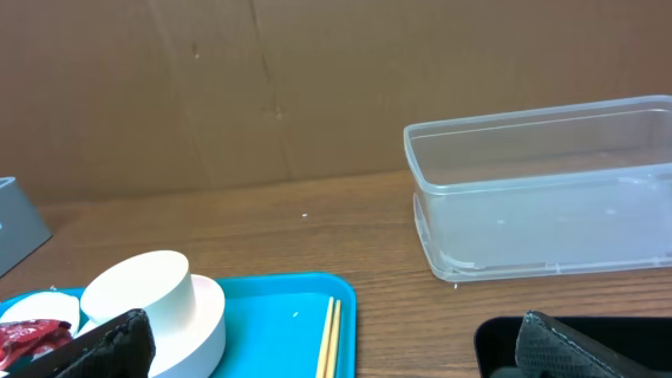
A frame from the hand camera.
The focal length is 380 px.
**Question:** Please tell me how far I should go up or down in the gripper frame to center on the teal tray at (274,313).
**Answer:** 18.7 centimeters down.

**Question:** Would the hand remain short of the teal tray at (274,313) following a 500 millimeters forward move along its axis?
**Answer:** No.

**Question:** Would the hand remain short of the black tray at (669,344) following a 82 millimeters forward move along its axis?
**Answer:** Yes.

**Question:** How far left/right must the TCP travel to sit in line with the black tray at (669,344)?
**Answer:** 21.8 centimeters to the right.

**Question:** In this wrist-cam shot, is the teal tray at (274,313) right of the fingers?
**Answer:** No.

